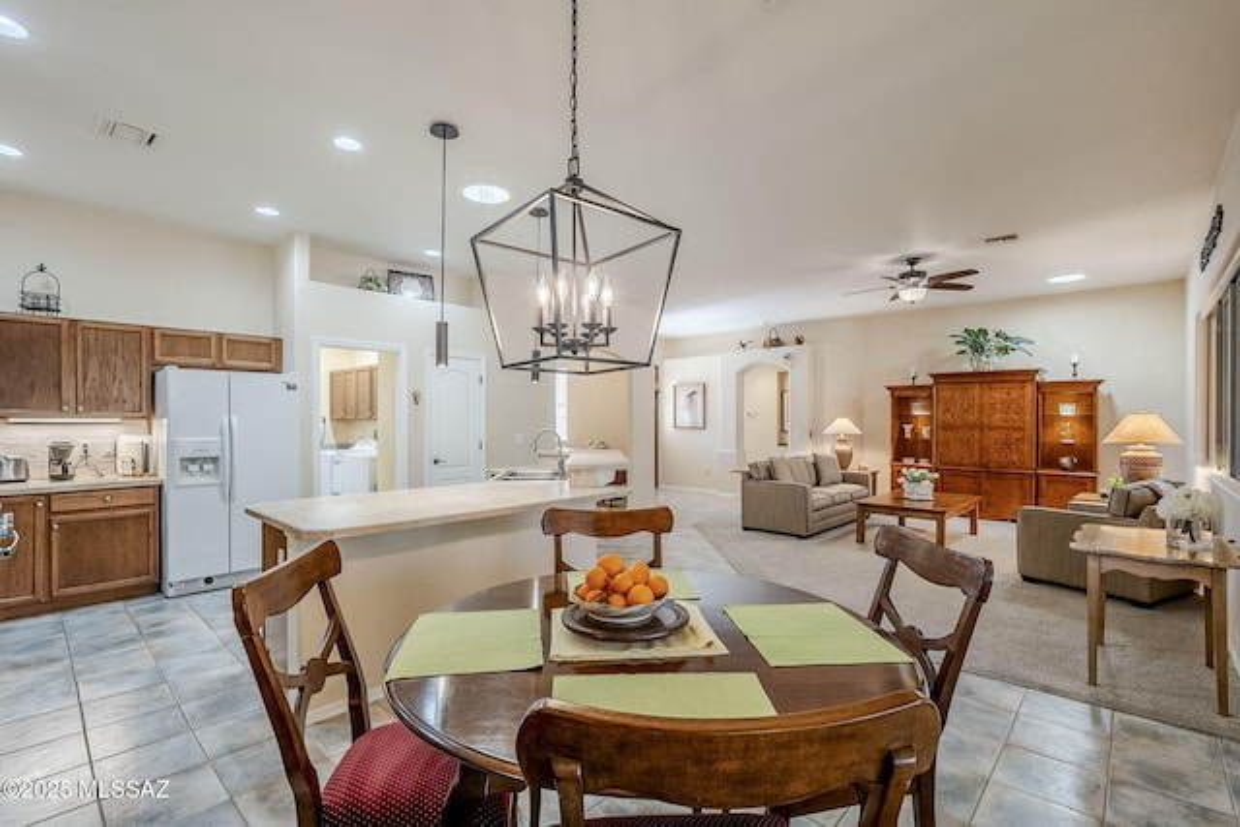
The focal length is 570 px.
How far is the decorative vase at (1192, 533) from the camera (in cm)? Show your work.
Endpoints: (1166, 533), (1215, 534)
Real size ~ 24.0 cm
Size in the image = sqrt((1215 - 1166)**2 + (534 - 533)**2) = 49 px
Depth = focal length * real size / size in the image = 570 * 24.0 / 49 = 279.2 cm
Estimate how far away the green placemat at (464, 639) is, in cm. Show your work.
Endpoints: (391, 654), (542, 643)
Real size ~ 36.2 cm
Size in the image = sqrt((542 - 391)**2 + (654 - 643)**2) = 151 px
Depth = focal length * real size / size in the image = 570 * 36.2 / 151 = 136.6 cm
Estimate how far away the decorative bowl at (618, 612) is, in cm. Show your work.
Endpoints: (572, 606), (662, 604)
Real size ~ 22.0 cm
Size in the image = sqrt((662 - 572)**2 + (606 - 604)**2) = 90 px
Depth = focal length * real size / size in the image = 570 * 22.0 / 90 = 139.3 cm
